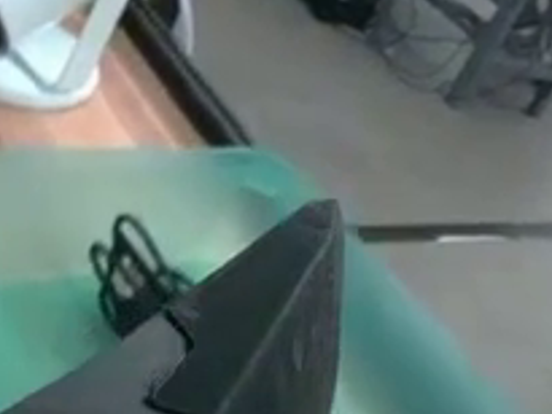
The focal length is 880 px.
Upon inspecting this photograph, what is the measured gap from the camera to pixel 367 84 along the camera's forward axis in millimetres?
3135

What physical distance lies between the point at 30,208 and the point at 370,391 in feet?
0.573

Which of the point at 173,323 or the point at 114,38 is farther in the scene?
the point at 114,38

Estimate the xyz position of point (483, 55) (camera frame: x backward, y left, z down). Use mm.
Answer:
(-3322, -810, -590)

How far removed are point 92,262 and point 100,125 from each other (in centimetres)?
15.7

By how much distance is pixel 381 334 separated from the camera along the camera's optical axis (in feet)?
1.394

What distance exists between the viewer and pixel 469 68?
335.5 cm

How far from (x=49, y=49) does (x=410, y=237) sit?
193.2 cm

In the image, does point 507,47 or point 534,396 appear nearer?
point 534,396

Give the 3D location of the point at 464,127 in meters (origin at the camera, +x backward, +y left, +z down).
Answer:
(-3.219, -0.706, -0.294)

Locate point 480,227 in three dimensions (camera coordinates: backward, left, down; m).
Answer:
(-2.652, -0.627, 0.063)

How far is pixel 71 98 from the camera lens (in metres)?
0.542

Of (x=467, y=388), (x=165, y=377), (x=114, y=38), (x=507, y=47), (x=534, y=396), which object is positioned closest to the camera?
(x=165, y=377)

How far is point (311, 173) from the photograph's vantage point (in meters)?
2.463

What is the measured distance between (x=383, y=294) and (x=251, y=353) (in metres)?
0.359

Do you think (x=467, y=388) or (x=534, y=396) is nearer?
(x=467, y=388)

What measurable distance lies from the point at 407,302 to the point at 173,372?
0.356m

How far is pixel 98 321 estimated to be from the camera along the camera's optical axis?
0.409 meters

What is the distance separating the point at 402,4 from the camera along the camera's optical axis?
3.681 metres

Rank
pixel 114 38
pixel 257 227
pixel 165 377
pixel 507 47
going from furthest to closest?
pixel 507 47 > pixel 114 38 > pixel 257 227 > pixel 165 377

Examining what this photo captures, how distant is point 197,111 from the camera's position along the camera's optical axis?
0.594 metres

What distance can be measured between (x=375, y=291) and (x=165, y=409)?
369 millimetres

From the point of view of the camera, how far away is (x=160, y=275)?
401mm
